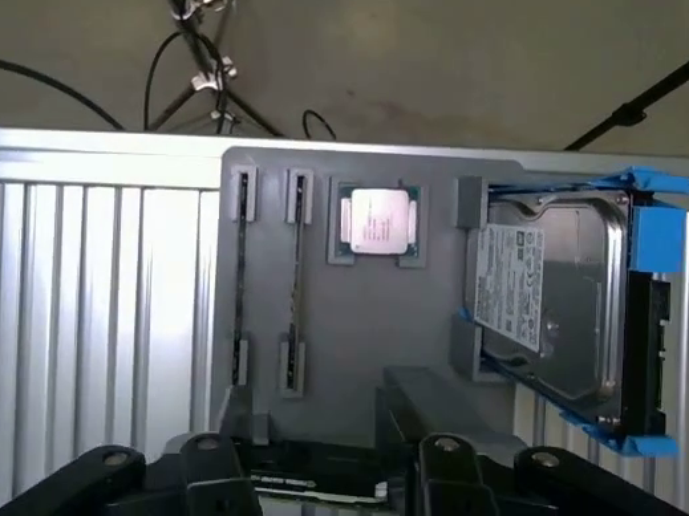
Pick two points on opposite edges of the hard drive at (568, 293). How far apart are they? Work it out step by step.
True span: about 10.1 cm
Endpoints: (568, 191), (568, 411)
Span in the image = 411 - 191 = 220 px
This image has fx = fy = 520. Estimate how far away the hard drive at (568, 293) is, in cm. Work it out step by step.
Distance from the camera = focal length * true span / span in the image = 520 * 10.1 / 220 = 23.9 cm
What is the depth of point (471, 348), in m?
0.320
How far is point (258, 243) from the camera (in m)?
0.350
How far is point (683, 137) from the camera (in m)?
1.252
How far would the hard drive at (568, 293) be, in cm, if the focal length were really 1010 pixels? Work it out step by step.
Distance from the camera = focal length * true span / span in the image = 1010 * 10.1 / 220 = 46.4 cm
